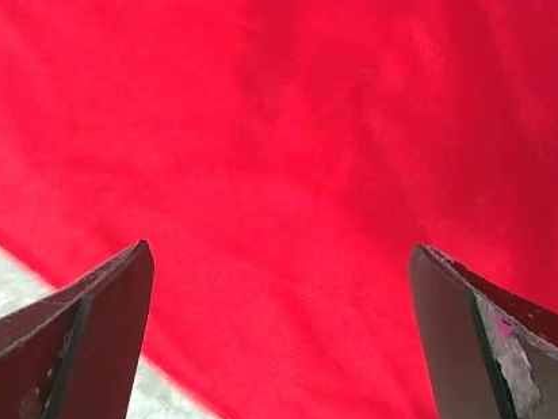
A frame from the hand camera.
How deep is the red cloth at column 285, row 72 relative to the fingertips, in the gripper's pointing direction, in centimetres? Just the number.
9.6
